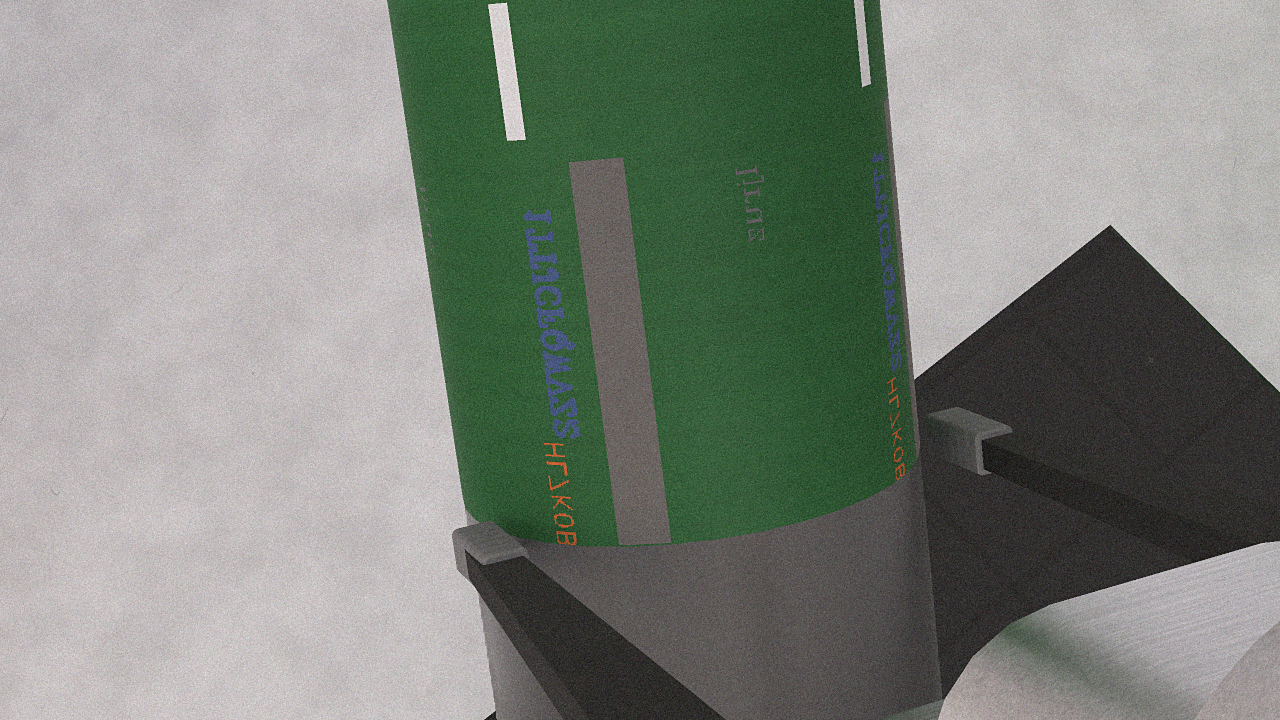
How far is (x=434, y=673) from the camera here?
1.230 meters

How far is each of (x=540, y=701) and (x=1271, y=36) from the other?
1.207m

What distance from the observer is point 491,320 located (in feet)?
1.076

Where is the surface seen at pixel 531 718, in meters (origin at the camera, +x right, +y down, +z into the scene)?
(-0.020, 0.066, 0.351)

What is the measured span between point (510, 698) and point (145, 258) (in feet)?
3.440

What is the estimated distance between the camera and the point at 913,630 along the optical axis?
0.351 meters

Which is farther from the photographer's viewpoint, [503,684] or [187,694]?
[187,694]

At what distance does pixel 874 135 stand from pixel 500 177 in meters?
0.066

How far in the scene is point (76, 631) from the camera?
1.242m

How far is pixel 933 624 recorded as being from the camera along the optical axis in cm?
36.4

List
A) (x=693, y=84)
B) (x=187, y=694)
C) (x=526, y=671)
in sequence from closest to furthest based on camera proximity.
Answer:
1. (x=693, y=84)
2. (x=526, y=671)
3. (x=187, y=694)

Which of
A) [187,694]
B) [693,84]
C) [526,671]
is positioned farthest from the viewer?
[187,694]

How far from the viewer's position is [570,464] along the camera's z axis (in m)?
0.326

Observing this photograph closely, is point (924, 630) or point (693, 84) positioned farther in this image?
point (924, 630)

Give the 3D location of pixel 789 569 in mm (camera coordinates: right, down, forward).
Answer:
(26, 36, 329)

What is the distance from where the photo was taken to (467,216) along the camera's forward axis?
325 mm

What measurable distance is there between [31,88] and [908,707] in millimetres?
1187

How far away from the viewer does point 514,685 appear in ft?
1.157

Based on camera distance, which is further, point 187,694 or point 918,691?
point 187,694

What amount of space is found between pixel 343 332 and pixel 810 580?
1.020 metres

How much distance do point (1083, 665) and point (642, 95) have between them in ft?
0.435

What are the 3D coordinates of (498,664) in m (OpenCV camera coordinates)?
(-0.027, 0.057, 0.358)

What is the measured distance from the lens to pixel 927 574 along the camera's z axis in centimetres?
35.9
